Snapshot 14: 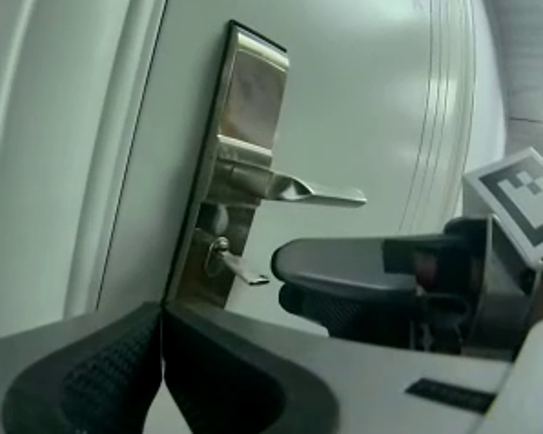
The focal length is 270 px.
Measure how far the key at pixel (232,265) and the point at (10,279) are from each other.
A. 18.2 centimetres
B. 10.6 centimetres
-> A. 18.2 centimetres
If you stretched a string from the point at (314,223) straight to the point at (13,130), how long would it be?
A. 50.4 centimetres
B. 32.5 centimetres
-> B. 32.5 centimetres
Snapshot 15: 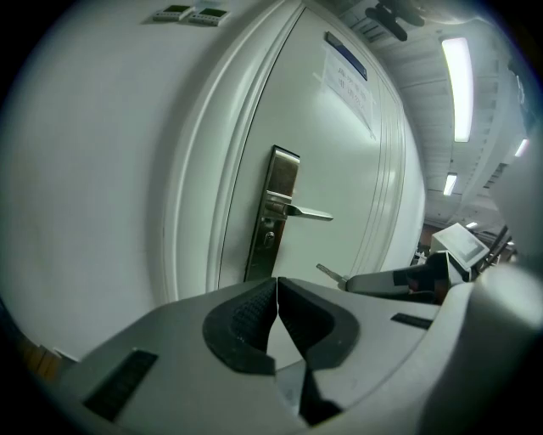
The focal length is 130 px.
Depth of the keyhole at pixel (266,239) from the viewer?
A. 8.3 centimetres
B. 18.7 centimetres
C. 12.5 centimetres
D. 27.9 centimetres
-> D. 27.9 centimetres
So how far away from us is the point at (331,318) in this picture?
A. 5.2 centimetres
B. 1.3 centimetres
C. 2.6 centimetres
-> A. 5.2 centimetres
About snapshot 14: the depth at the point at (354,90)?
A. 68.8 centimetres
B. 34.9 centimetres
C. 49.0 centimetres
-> B. 34.9 centimetres
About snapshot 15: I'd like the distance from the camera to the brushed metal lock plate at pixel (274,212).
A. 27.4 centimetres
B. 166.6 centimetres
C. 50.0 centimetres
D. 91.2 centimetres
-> A. 27.4 centimetres
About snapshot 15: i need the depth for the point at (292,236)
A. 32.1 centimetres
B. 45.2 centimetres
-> A. 32.1 centimetres
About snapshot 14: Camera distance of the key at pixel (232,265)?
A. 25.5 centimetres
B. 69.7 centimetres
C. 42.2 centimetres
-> A. 25.5 centimetres
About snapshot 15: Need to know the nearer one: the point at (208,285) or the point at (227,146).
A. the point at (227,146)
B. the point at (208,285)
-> A. the point at (227,146)
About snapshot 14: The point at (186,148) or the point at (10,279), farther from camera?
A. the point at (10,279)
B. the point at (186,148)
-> B. the point at (186,148)
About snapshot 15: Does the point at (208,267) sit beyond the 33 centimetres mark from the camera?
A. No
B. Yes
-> A. No
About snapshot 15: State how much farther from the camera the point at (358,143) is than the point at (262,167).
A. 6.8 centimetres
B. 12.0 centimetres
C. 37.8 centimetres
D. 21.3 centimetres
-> B. 12.0 centimetres
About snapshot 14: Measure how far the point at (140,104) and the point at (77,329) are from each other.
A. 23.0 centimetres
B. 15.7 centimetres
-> B. 15.7 centimetres
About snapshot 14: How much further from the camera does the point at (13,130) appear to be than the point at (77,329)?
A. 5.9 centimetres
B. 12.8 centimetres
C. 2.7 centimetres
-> C. 2.7 centimetres
